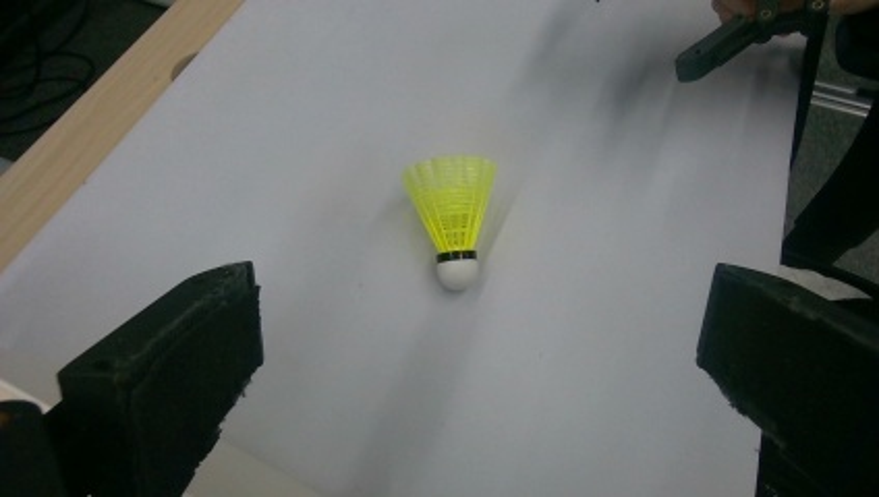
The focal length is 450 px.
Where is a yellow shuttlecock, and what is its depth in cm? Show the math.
Pixel: (446, 181)
Opposite edges: (448, 158), (448, 288)
Size in the image = 288 - 158 = 130 px
Actual size ≈ 8.2 cm
Distance from the camera = focal length × actual size / size in the image = 450 × 8.2 / 130 = 28.4 cm
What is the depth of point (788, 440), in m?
0.07
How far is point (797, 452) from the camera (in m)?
0.07
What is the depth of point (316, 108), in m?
0.39
